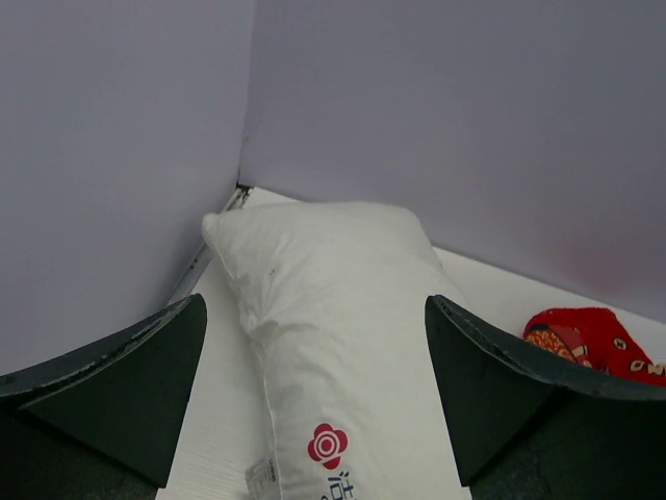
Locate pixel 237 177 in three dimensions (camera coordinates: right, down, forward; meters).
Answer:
(-0.215, -0.178, 0.947)

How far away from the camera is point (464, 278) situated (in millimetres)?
909

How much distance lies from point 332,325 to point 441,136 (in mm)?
472

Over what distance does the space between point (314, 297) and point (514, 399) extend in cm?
44.1

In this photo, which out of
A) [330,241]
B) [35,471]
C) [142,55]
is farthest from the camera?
[330,241]

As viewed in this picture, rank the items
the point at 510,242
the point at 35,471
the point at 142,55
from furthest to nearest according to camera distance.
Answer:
the point at 510,242
the point at 142,55
the point at 35,471

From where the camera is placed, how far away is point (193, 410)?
588 mm

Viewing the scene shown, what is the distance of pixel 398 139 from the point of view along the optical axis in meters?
0.799

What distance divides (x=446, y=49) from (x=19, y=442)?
75.1cm

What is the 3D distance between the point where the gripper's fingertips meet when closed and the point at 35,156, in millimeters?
316

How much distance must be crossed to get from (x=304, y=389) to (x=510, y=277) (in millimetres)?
673

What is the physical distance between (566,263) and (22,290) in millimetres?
981

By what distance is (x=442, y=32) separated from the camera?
65.5 cm

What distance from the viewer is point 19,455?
6.0 cm

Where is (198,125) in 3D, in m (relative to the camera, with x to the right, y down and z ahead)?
(-0.204, -0.198, 0.626)

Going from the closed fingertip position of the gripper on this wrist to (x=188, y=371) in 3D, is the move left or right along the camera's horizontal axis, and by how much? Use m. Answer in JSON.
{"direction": "left", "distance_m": 0.040}

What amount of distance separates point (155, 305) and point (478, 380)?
70.0 cm

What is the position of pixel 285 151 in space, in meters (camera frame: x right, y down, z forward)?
(-0.096, -0.220, 0.872)

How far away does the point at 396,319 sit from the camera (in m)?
0.504

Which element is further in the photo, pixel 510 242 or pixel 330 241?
pixel 510 242

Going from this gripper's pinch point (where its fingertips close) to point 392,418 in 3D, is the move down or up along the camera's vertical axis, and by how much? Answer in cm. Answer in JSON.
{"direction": "down", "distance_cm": 15.2}

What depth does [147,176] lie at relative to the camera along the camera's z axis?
1.725 ft

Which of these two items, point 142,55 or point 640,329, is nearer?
point 142,55

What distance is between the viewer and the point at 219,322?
2.278 ft

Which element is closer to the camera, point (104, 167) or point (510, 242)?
point (104, 167)

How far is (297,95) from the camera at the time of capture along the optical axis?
2.562ft

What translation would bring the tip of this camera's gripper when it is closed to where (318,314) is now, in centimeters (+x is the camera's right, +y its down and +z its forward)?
(-0.9, 5.5, 34.9)
